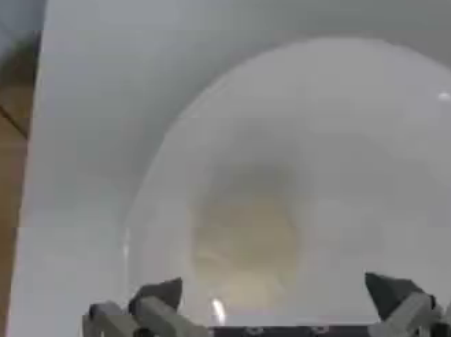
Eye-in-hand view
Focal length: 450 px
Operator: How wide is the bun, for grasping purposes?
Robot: Best guess: 76 mm.
